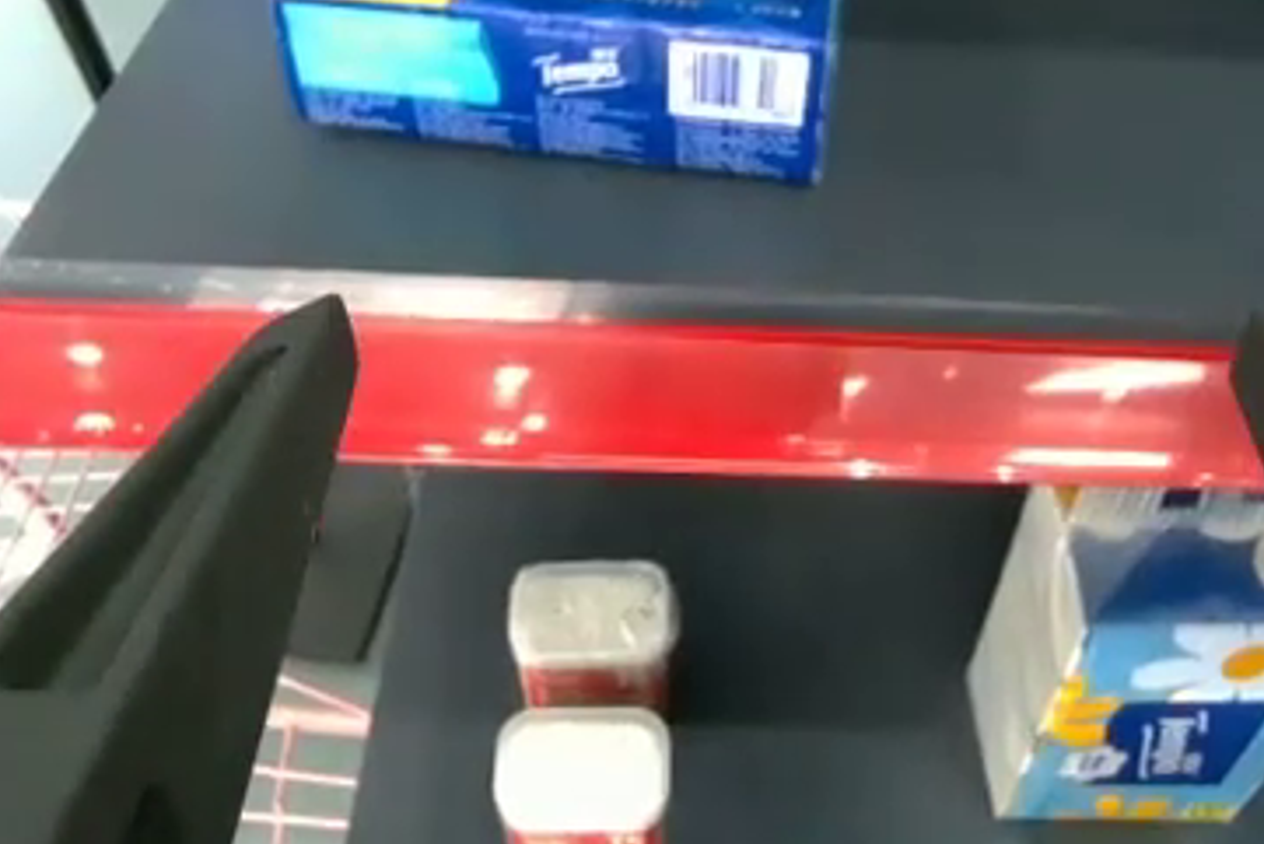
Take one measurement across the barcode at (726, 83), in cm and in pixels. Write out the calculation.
Real size ≈ 3.9 cm
Opposite edges: (667, 78), (807, 90)
Size in pixels = √((807 − 667)² + (90 − 78)²) = 141 px
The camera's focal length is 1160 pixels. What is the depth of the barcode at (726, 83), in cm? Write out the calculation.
Distance = focal length × real size / size in pixels = 1160 × 3.9 / 141 = 32.1 cm
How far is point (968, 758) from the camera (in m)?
0.679
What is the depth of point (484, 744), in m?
0.678
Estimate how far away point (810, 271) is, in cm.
32.0
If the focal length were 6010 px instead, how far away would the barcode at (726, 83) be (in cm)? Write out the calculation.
Distance = focal length × real size / size in pixels = 6010 × 3.9 / 141 = 166.2 cm
